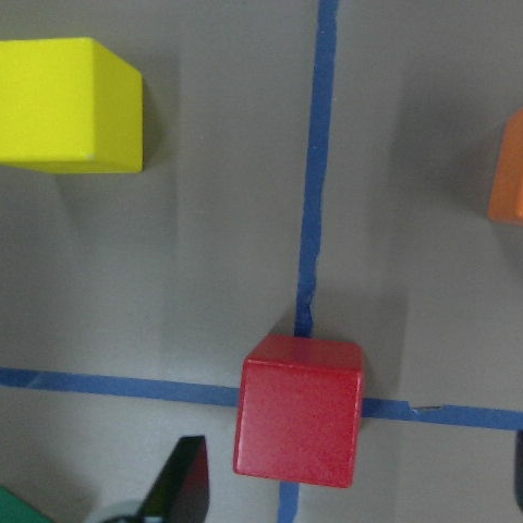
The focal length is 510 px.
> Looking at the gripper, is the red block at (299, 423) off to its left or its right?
left
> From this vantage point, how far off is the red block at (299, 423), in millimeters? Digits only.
204
